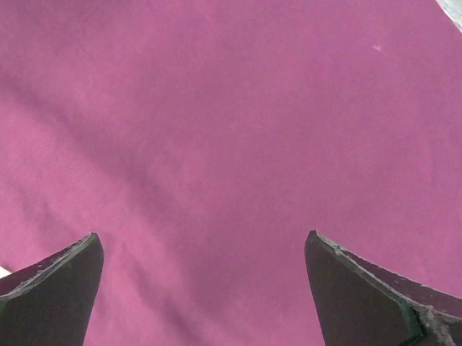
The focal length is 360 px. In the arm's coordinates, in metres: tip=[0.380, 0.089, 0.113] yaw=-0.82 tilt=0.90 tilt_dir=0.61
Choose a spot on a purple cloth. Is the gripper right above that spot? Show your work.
Purple cloth: pixel (202, 127)
Spot straight below the gripper: (178, 226)
Gap right in the picture ≈ 0.017 m
Gap up in the picture ≈ 0.069 m
Picture right, in the arm's axes = (cos(yaw), sin(yaw)) = (cos(-0.82), sin(-0.82)) = (0.682, -0.731)
Picture up, in the arm's axes = (-sin(yaw), cos(yaw)) = (0.731, 0.682)
Move = gap right · picture right + gap up · picture up = 0.017 · (0.682, -0.731) + 0.069 · (0.731, 0.682) = (0.062, 0.035) m
Goal = tip + move = (0.380, 0.089) + (0.062, 0.035) = (0.442, 0.124) m
Length of the move = √(0.062² + 0.035²) = 0.071 m
Lined up (within 0.02 m)? 0.071 ≥ 0.02, so no
